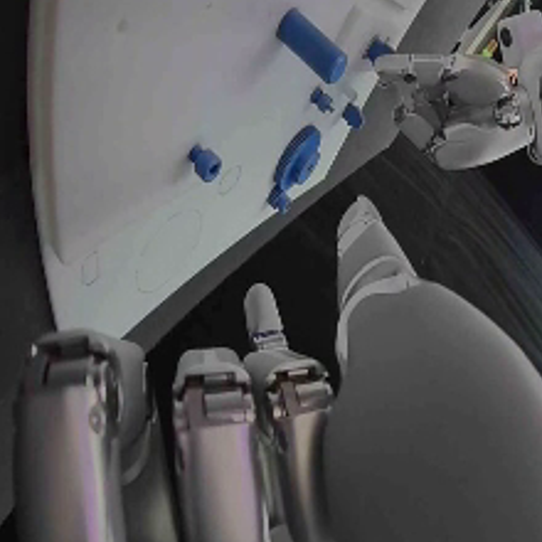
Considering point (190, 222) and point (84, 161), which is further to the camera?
point (190, 222)

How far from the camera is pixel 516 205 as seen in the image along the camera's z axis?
7.528ft

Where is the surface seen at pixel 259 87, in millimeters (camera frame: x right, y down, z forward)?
(-10, -86, 189)

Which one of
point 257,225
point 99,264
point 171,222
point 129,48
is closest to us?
point 129,48

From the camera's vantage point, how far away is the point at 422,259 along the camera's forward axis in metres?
1.210

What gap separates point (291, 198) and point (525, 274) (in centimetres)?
215.1

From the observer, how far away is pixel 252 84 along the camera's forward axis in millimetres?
182

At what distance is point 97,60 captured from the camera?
0.097 meters

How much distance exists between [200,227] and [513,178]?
9.671ft

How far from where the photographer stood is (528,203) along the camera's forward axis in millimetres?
2235

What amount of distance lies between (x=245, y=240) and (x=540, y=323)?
2.042 m

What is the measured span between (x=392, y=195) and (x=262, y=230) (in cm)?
109.2

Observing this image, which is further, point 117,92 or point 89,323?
point 89,323

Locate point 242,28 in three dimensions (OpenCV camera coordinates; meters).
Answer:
(-0.017, -0.089, 0.142)

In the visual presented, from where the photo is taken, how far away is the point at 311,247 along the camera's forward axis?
0.927 m

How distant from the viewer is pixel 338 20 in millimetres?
224

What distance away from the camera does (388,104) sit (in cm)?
52.4

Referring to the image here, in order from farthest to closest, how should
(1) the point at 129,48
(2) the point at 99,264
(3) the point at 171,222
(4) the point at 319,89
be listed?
1. (4) the point at 319,89
2. (3) the point at 171,222
3. (2) the point at 99,264
4. (1) the point at 129,48

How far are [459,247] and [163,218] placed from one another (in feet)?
5.149

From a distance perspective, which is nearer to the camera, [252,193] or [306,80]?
[306,80]

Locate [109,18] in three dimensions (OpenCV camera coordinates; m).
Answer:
(-0.054, -0.063, 0.091)

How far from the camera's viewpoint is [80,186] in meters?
0.121

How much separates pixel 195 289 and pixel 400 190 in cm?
127.5
